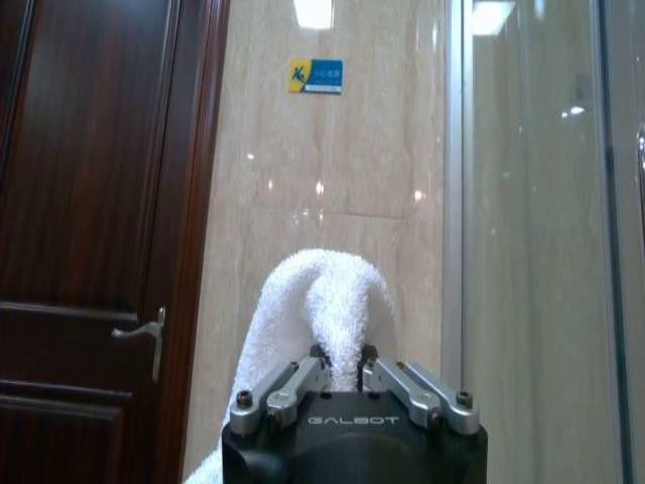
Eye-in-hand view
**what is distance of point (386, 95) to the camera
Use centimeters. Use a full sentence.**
Measured from the camera, point (386, 95) is 73.5 cm away.

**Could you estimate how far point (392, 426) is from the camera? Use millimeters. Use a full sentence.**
Point (392, 426) lies at roughly 124 mm from the camera.

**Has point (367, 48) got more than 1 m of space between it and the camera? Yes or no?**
no

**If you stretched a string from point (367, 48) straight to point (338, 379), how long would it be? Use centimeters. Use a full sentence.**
Between point (367, 48) and point (338, 379), the distance is 70.9 cm.

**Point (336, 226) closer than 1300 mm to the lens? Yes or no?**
yes

